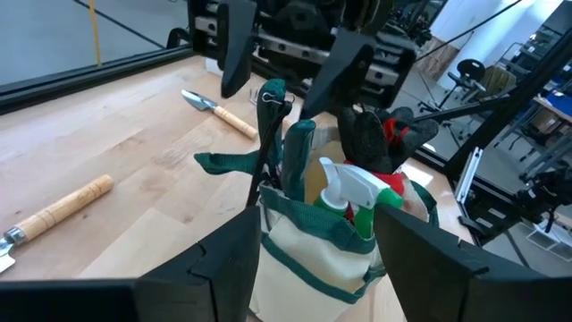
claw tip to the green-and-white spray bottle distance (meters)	0.134
